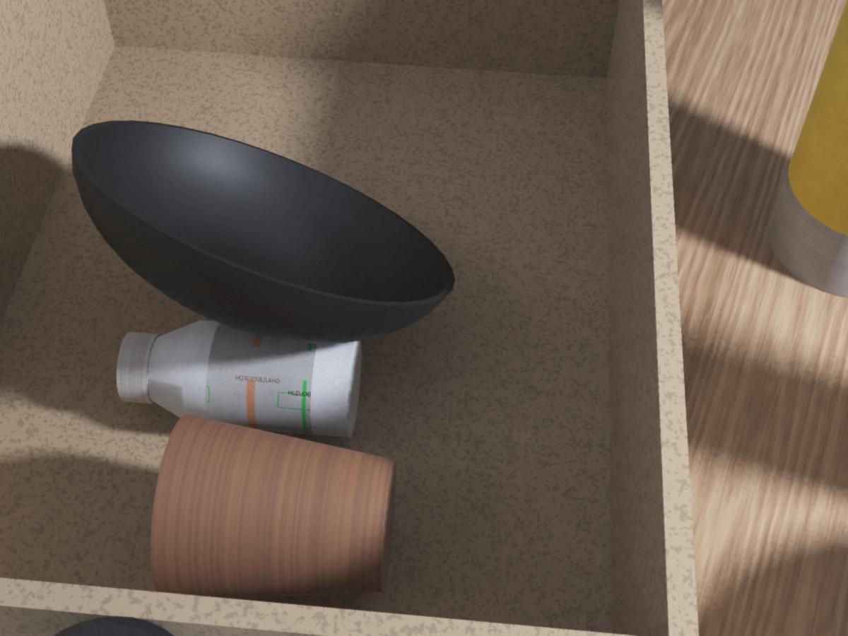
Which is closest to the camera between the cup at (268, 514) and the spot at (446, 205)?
cup at (268, 514)

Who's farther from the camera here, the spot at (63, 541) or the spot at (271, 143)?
spot at (271, 143)

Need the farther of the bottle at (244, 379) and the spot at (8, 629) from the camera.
bottle at (244, 379)

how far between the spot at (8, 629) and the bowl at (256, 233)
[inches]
9.5

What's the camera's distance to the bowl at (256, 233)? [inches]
21.2

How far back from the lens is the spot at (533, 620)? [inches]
17.7

